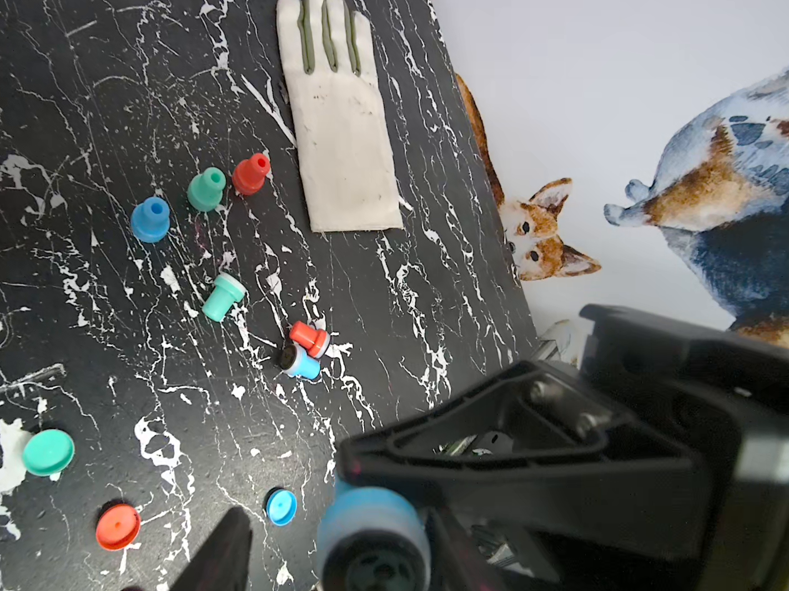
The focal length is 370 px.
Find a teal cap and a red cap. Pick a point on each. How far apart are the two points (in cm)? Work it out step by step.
Teal cap: at (50, 446), depth ≈ 23.9 cm
Red cap: at (250, 174), depth ≈ 31.5 cm
Gap across the image ≈ 22.0 cm
Depth gap = 31.5 - 23.9 = 7.6 cm
Distance = sqrt(gap across the image^2 + depth gap^2) = sqrt(22.0^2 + 7.6^2) = 23.3 cm
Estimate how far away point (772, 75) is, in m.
0.38
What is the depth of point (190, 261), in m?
0.31
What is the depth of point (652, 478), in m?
0.08
